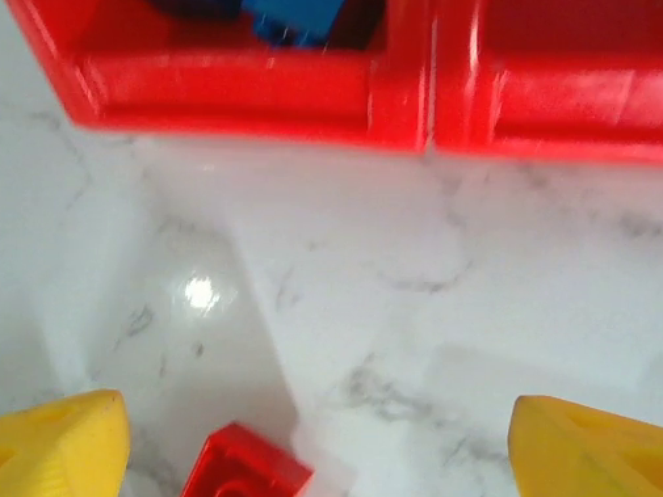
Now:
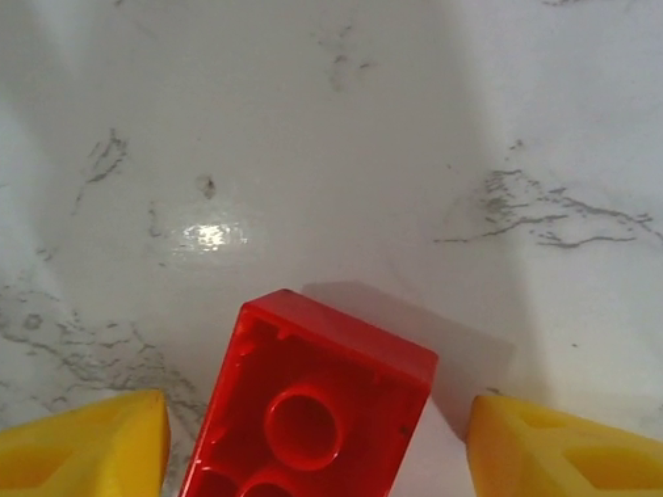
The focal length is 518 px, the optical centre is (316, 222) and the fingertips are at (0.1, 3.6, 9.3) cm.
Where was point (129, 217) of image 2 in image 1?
[148, 360]
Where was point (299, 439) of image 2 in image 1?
out of view
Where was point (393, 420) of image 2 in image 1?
out of view
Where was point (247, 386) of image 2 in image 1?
[206, 480]
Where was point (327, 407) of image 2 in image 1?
[246, 496]
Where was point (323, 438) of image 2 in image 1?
out of view
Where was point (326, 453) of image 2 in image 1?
out of view
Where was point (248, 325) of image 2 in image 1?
[210, 447]
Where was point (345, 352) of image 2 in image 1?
[258, 468]
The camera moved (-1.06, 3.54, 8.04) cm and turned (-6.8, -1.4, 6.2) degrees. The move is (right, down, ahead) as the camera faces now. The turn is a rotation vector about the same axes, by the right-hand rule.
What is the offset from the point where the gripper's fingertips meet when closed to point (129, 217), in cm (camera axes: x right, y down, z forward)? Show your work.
Same point in image 1: (148, 360)
Lens distortion: small
With the camera's turn undone = (148, 360) rotated by (6.8, 1.4, -6.2) degrees = (178, 311)
Shift in y = 311 − 217 = 94 px
Pixels from centre = 311 − 222 = 89 px
Depth = (focal length × move down − pixels from centre × move ahead) ÷ shift = (518 × 3.54 − 89 × 8.04) ÷ 94 = (1833.72 − 715.56) ÷ 94 = 1118.16 ÷ 94 = 11.9 cm
Right of the camera = (x − centre x) × depth ÷ focal length = (129 − 316) × 11.9 ÷ 518 = -4.3 cm
Down from the camera = (y − centre y) × depth ÷ focal length = (217 − 222) × 11.9 ÷ 518 = -0.1 cm
Offset = (right, down, depth) − fingertips = (-4.3, -0.1, 11.9) − (0.1, 3.6, 9.3) = (-4.4, -3.7, 2.6) cm
If I closed now, would that point be between the fingertips? no
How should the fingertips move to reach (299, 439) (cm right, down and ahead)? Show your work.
Same point in image 1: out of view, so can't triangulate
Estimated depth ≈ 8.2 cm
Right of the camera = (x − centre x) × depth ÷ focal length = (299 − 316) × 8.2 ÷ 518 = -0.3 cm
Down from the camera = (y − centre y) × depth ÷ focal length = (439 − 222) × 8.2 ÷ 518 = 3.4 cm
Offset = (right, down, depth) − fingertips = (-0.3, 3.4, 8.2) − (0.1, 3.6, 9.3) = (-0.4, -0.2, -1.1) cm
If I closed now, would that point be between the fingertips? yes
